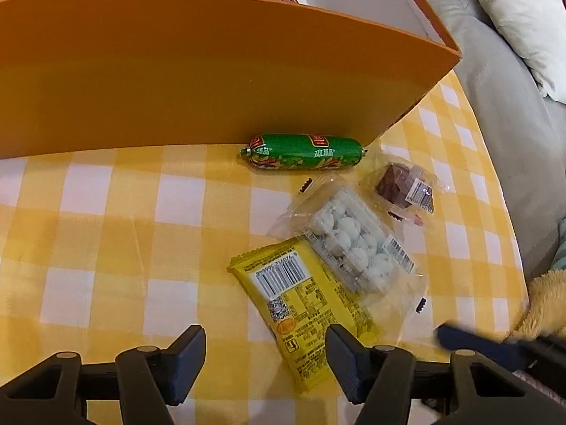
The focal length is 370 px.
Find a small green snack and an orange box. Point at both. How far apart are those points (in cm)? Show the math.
Small green snack: pixel (270, 150), depth ≈ 22.3 cm
Orange box: pixel (86, 67), depth ≈ 13.9 cm
Gap across the image ≈ 8.6 cm
Depth gap = 22.3 − 13.9 = 8.4 cm
Straight-line distance = √(gap across the image² + depth gap²) = √(8.6² + 8.4²) = 12.0 cm
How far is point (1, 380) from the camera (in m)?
0.146
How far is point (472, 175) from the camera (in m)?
0.326
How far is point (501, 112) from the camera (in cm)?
48.5
